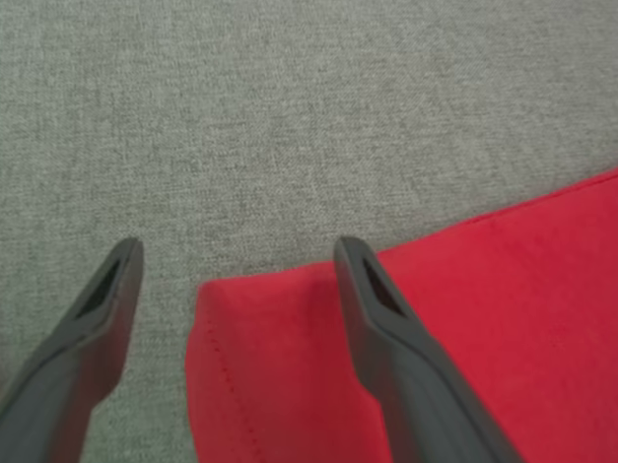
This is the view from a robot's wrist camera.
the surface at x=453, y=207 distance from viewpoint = 13.5 centimetres
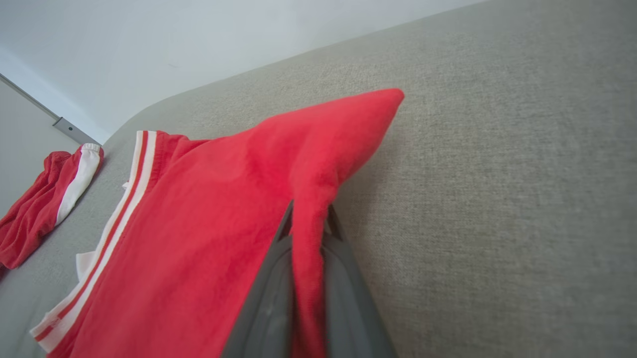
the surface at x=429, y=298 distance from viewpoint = 9.1 centimetres
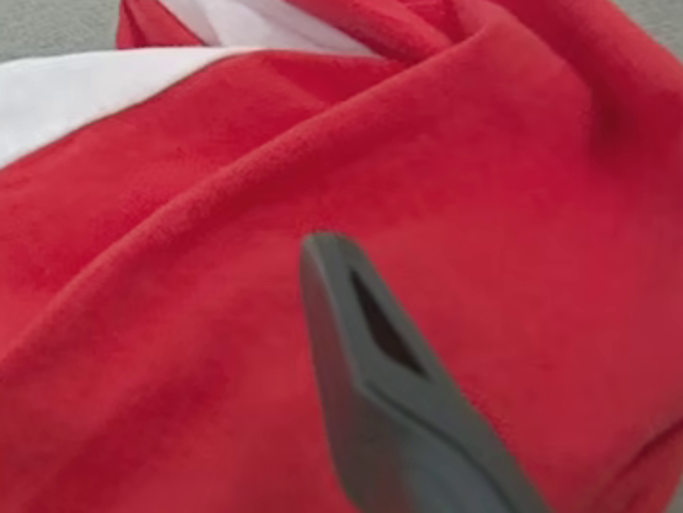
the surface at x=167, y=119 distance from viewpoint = 16.7 centimetres
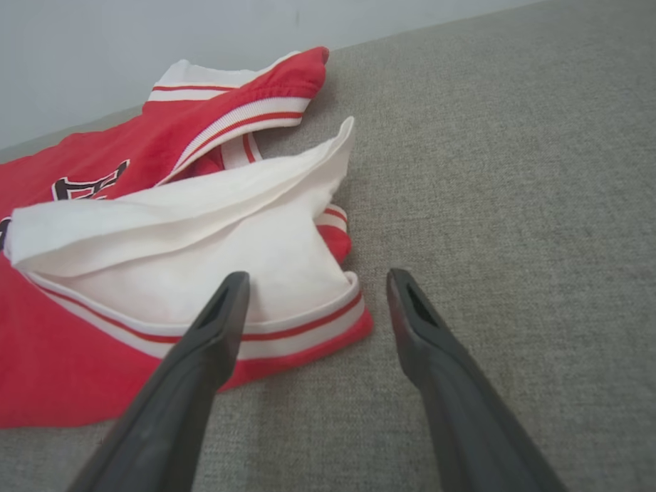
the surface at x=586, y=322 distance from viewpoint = 10.1 centimetres
